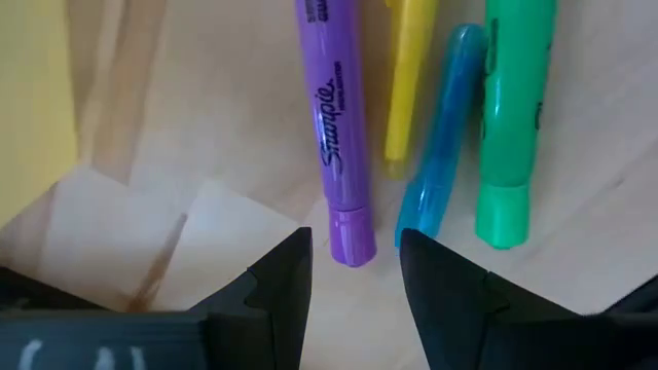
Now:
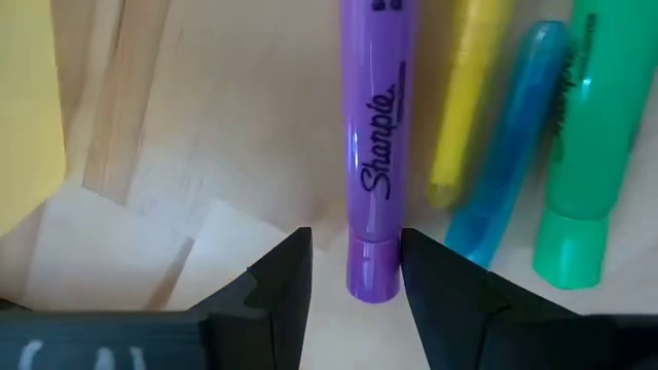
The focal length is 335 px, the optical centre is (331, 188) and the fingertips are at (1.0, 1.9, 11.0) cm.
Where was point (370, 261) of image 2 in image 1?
[346, 227]
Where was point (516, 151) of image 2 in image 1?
[451, 130]
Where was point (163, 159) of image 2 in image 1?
[161, 144]
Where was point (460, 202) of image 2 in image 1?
[408, 174]
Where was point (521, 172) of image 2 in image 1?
[457, 146]
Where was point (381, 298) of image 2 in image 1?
[360, 261]
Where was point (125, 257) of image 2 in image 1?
[128, 232]
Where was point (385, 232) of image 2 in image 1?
[356, 203]
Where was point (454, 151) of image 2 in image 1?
[402, 131]
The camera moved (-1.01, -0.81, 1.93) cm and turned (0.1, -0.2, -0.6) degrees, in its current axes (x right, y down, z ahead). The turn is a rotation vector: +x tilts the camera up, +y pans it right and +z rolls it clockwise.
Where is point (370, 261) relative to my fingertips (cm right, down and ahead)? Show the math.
In image 1: (346, 227)
Lens distortion: small
With the camera's turn undone = (346, 227) rotated by (-0.1, 0.2, 0.6) degrees = (347, 228)
Shift in y = 228 - 261 = -33 px
Pixels from centre = 228 - 188 = 40 px
Depth = (focal length * move down - pixels from centre * move ahead) / shift = (335 * (-0.81) - 40 * 1.93) / (-33) = (-271.35 - 77.2) / (-33) = -348.55 / (-33) = 10.6 cm
Right of the camera = (x - centre x) * depth / focal length = (370 - 331) * 10.6 / 335 = 1.2 cm
Down from the camera = (y - centre y) * depth / focal length = (261 - 188) * 10.6 / 335 = 2.3 cm
Offset = (right, down, depth) - fingertips = (1.2, 2.3, 10.6) - (1.0, 1.9, 11.0) = (0.2, 0.4, -0.4) cm
Between the fingers? yes
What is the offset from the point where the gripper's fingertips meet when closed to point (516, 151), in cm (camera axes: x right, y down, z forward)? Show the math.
In image 1: (451, 130)
Lens distortion: small
With the camera's turn undone = (451, 130) rotated by (-0.1, 0.2, 0.6) degrees = (453, 132)
Shift in x = 453 - 516 = -63 px
Pixels from centre = 453 - 331 = 122 px
Depth = (focal length * move right - pixels from centre * move ahead) / shift = (335 * (-1.01) - 122 * 1.93) / (-63) = (-338.35 - 235.46) / (-63) = -573.81 / (-63) = 9.1 cm
Right of the camera = (x - centre x) * depth / focal length = (516 - 331) * 9.1 / 335 = 5.0 cm
Down from the camera = (y - centre y) * depth / focal length = (151 - 188) * 9.1 / 335 = -1.0 cm
Offset = (right, down, depth) - fingertips = (5.0, -1.0, 9.1) - (1.0, 1.9, 11.0) = (4.0, -2.9, -1.9) cm
Between the fingers? no
